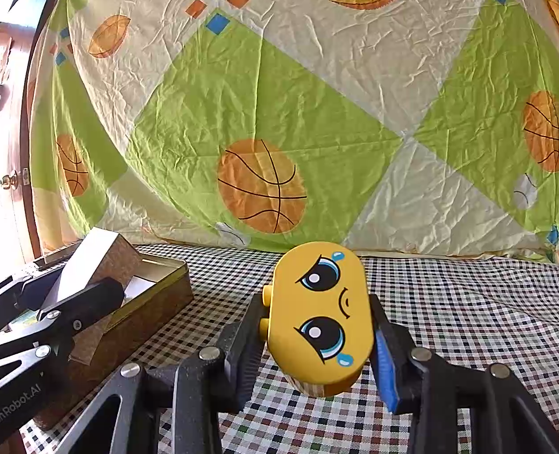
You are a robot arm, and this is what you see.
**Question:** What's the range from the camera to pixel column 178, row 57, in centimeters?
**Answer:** It's roughly 41.3 centimeters from the lens.

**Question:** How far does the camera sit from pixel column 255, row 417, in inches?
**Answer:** That's 6.7 inches.

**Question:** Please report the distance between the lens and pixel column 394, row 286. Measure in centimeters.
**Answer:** It's roughly 35.4 centimeters from the lens.

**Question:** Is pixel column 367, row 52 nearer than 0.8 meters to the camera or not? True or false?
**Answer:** true

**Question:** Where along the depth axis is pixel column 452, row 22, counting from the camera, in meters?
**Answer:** The camera is 0.300 meters from pixel column 452, row 22.

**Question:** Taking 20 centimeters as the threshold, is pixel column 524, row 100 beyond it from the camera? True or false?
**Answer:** true

